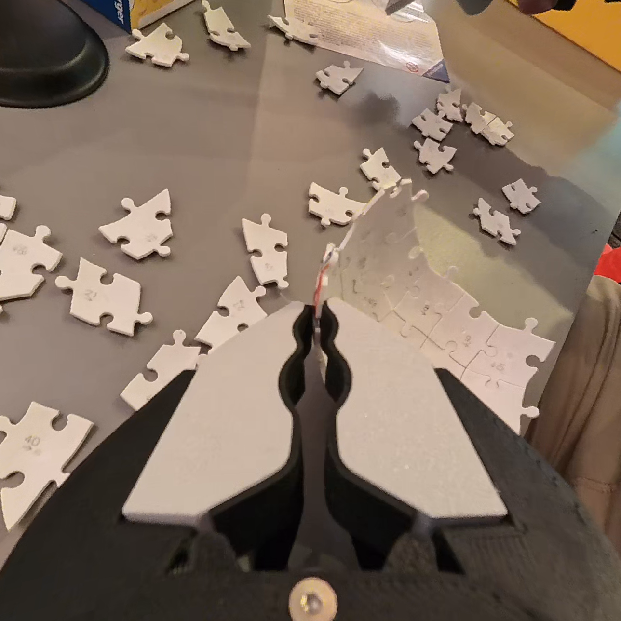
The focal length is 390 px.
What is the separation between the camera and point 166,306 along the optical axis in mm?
183

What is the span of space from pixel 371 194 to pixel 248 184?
0.082 m

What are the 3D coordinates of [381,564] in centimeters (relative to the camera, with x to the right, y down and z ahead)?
(3.0, 10.8, 15.7)

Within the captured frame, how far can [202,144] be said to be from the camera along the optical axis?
23.5 cm

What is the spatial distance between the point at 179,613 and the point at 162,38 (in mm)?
310

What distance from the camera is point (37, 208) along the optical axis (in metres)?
0.185

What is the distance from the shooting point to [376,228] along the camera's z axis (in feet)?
0.524

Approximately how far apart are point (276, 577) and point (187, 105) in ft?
0.858

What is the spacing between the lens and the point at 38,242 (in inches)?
6.86

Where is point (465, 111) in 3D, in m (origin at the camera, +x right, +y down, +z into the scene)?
(0.132, -0.169, 0.343)

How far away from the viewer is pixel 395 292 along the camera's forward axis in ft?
0.618

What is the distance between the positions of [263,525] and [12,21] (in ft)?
0.918

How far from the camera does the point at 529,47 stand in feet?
1.480

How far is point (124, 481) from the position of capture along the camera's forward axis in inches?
2.63

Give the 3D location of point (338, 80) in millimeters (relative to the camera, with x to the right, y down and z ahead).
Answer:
(21, -171, 303)

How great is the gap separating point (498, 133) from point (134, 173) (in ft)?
0.970

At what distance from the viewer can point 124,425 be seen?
0.078 meters

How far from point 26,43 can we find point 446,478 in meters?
0.279
